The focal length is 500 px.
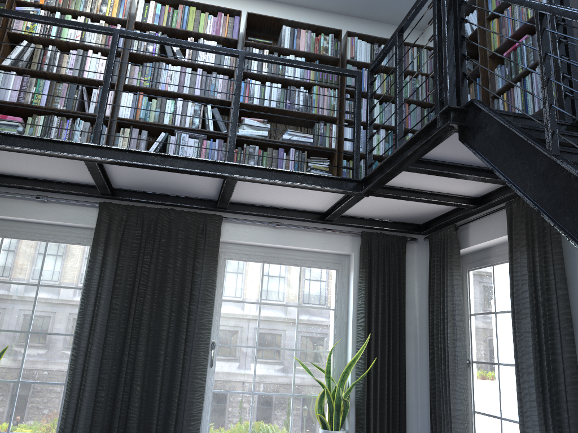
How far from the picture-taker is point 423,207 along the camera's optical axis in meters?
3.83

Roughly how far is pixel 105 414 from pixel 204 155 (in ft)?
6.47

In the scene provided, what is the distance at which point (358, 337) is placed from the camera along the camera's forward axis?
13.0ft

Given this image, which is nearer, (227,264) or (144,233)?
(144,233)

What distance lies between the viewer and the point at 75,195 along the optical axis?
152 inches

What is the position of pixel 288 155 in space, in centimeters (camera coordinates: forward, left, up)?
(411, 0, 34)

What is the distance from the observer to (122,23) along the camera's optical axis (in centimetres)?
408

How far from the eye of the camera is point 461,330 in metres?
3.56

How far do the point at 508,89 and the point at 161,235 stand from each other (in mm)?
2620

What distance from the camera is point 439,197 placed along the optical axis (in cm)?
348

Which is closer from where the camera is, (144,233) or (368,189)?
(368,189)

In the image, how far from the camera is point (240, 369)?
391 centimetres

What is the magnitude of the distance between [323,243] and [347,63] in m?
1.61

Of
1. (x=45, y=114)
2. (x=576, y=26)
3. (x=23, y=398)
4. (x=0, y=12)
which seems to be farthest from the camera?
(x=45, y=114)

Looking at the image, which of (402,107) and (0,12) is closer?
(402,107)

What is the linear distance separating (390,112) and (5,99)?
3.04 metres

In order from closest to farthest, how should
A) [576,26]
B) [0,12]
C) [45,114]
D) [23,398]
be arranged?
1. [576,26]
2. [0,12]
3. [23,398]
4. [45,114]

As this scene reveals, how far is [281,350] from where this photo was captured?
401 cm

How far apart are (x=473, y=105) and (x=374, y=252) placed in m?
2.08

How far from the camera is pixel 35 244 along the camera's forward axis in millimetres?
3840

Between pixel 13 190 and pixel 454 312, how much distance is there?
339 cm

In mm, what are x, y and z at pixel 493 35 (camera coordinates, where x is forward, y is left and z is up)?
(3240, -1325, 1042)

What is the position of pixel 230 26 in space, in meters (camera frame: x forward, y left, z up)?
(4.25, 0.50, 1.44)
